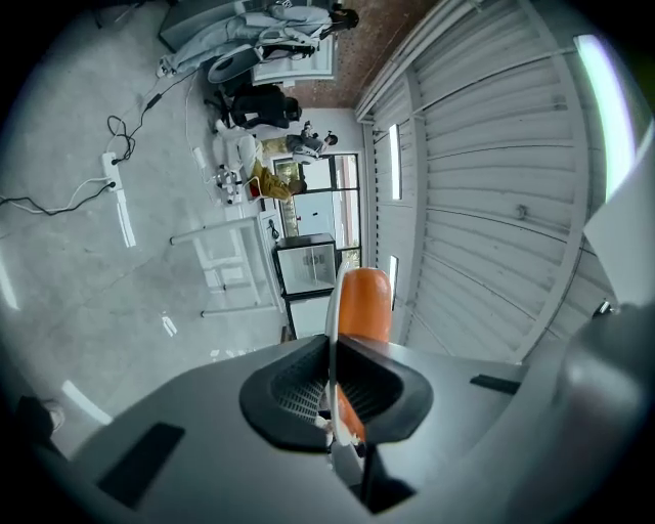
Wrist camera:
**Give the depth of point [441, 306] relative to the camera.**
2.04 m

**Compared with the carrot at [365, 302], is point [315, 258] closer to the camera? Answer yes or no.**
no

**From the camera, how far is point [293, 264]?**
1.37 m

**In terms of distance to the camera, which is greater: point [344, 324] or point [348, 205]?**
point [348, 205]

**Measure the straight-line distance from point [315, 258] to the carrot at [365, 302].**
1.28 m

